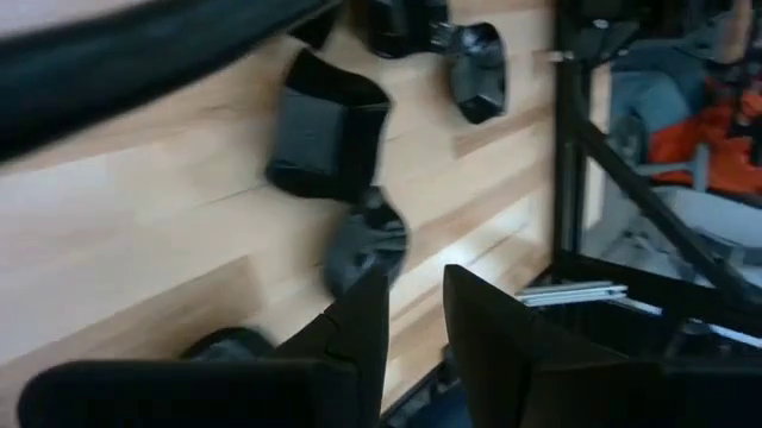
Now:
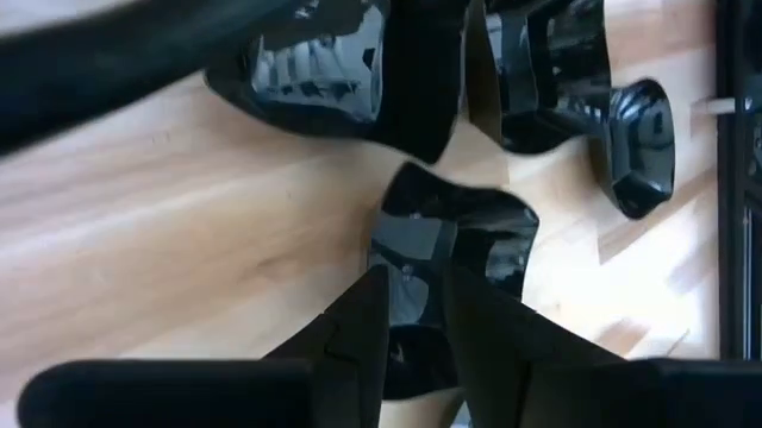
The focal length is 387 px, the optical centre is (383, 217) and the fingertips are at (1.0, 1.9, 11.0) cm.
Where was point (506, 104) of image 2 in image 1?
[380, 24]
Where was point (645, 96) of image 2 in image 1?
[487, 38]
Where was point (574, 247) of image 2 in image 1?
[431, 142]
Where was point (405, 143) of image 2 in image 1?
[301, 36]
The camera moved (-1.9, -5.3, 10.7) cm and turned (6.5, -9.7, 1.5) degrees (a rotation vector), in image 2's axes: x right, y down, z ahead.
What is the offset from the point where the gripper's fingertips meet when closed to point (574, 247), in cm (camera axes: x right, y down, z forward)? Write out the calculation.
Match in image 1: (431, 142)
Lens distortion: small
Corrected for the turn = (431, 142) rotated by (-6.5, 9.7, -1.5) degrees = (497, 183)
Shift in x = 497 - 574 = -77 px
Pixels from centre = 497 - 383 = 114 px
Depth = (focal length * move right - pixels from centre * move ahead) / shift = (387 * (-1.9) - 114 * 10.7) / (-77) = (-735.3 - 1219.8) / (-77) = -1955.1 / (-77) = 25.4 cm
Right of the camera = (x - centre x) * depth / focal length = (574 - 383) * 25.4 / 387 = 12.5 cm
Down from the camera = (y - centre y) * depth / focal length = (247 - 217) * 25.4 / 387 = 2.0 cm
Offset = (right, down, depth) - fingertips = (12.5, 2.0, 25.4) - (1.0, 1.9, 11.0) = (11.5, 0.1, 14.4) cm
Would closing now pinch that exact spot? no
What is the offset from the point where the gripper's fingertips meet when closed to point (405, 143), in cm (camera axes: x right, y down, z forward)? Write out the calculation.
Match in image 1: (301, 36)
Lens distortion: small
Corrected for the turn = (301, 36) rotated by (-6.5, 9.7, -1.5) degrees = (366, 91)
Shift in y = 91 - 143 = -52 px
Pixels from centre = 91 - 217 = -126 px
Depth = (focal length * move down - pixels from centre * move ahead) / shift = (387 * (-5.3) - (-126) * 10.7) / (-52) = (-2051.1 - (-1348.2)) / (-52) = -702.9 / (-52) = 13.5 cm
Right of the camera = (x - centre x) * depth / focal length = (405 - 383) * 13.5 / 387 = 0.8 cm
Down from the camera = (y - centre y) * depth / focal length = (143 - 217) * 13.5 / 387 = -2.6 cm
Offset = (right, down, depth) - fingertips = (0.8, -2.6, 13.5) - (1.0, 1.9, 11.0) = (-0.2, -4.5, 2.5) cm
Would closing now pinch that exact spot? no
